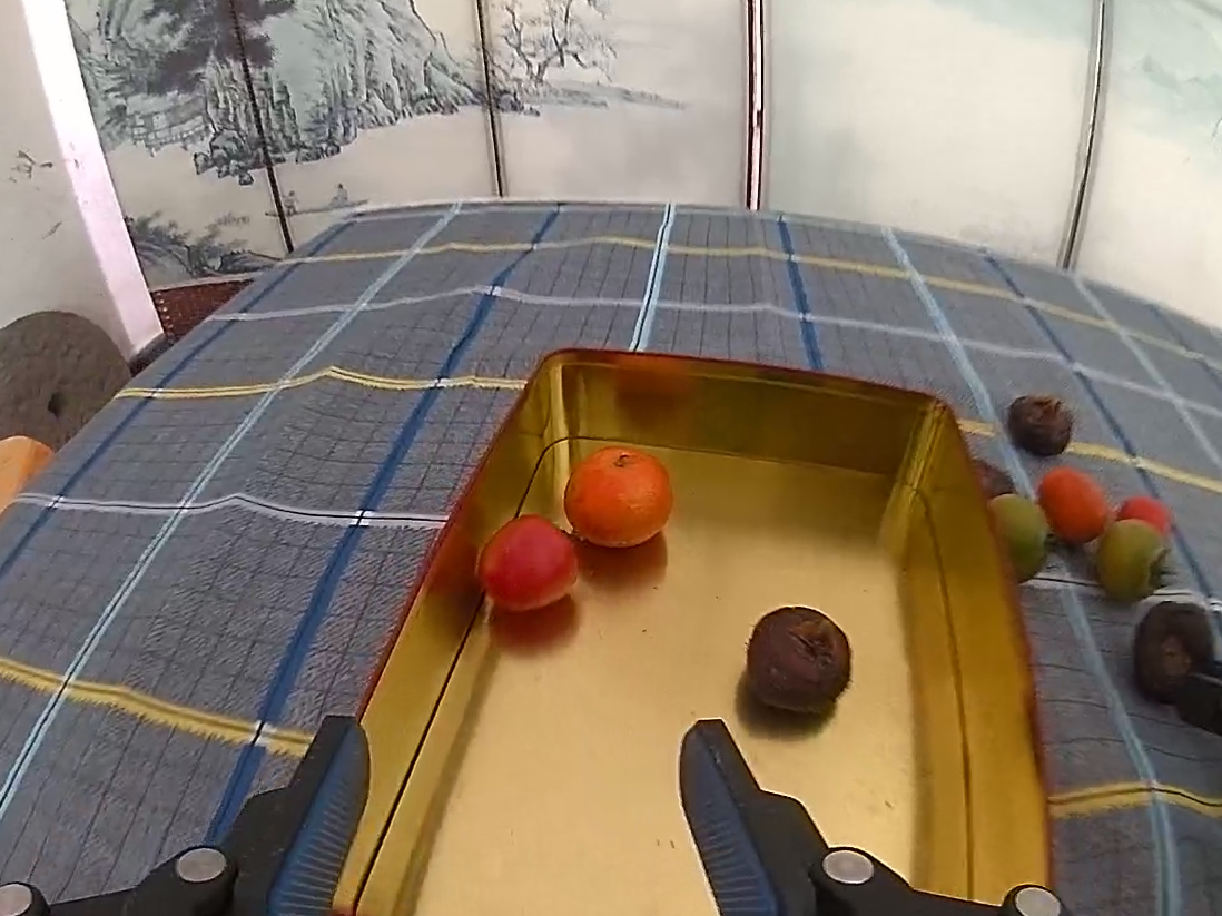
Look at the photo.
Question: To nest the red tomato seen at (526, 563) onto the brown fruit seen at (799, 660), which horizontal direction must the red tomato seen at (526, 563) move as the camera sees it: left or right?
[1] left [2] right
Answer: [2]

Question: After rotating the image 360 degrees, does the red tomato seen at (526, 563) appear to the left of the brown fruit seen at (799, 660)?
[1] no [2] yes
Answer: [2]

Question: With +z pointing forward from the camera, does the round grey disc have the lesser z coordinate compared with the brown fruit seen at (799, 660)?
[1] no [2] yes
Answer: [1]

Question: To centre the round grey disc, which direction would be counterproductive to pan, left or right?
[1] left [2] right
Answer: [2]

